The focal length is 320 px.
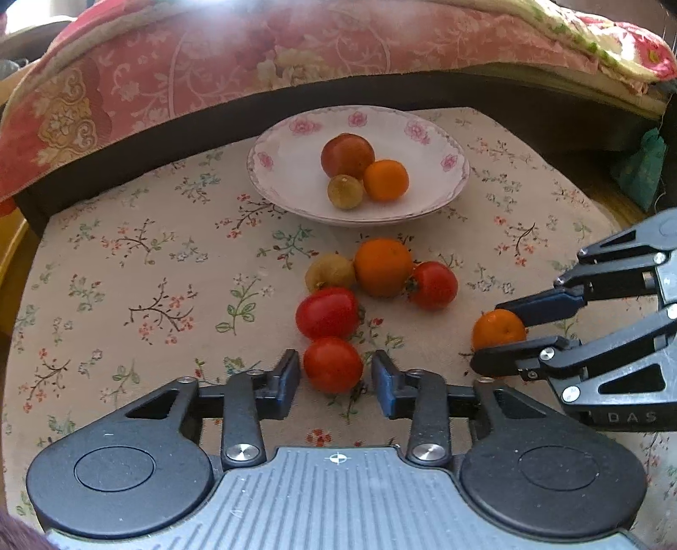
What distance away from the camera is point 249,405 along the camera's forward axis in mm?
82

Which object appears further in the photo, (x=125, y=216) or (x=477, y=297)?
(x=125, y=216)

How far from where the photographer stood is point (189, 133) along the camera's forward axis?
11.14 inches

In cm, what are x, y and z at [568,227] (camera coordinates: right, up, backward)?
(21.0, 5.3, -23.2)

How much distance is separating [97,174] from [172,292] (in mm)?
211

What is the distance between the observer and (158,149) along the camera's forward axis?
279 mm

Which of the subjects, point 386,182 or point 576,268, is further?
point 386,182

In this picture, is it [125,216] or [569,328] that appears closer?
[569,328]

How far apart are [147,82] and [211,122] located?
0.089 m

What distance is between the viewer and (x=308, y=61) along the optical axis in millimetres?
276

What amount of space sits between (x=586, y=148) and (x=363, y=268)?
2.543 ft

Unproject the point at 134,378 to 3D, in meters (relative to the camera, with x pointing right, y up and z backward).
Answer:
(-0.124, -0.056, -0.158)

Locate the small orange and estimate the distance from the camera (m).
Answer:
[498, 330], 0.149 m

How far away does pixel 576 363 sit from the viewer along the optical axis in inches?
3.72

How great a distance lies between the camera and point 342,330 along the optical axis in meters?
0.163

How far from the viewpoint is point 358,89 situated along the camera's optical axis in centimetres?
31.5

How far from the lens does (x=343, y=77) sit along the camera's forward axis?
299 mm

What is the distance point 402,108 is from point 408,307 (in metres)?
0.288
